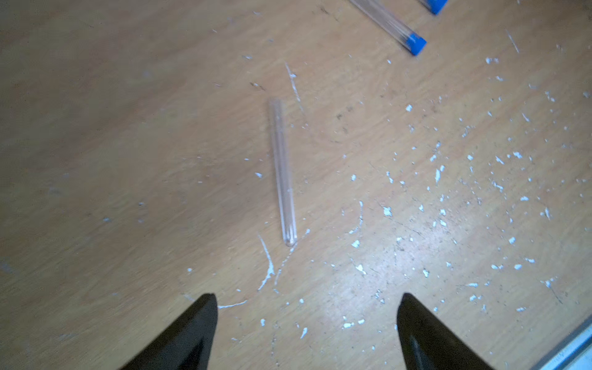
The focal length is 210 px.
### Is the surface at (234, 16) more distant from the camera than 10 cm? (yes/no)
yes

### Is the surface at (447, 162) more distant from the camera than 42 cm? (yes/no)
no

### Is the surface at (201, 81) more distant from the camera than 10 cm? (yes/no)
yes

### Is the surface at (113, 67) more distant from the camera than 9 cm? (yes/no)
yes

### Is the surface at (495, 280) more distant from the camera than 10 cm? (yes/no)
yes

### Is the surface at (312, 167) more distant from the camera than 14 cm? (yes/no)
yes

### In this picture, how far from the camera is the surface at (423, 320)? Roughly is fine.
Roughly 8 cm from the viewpoint.

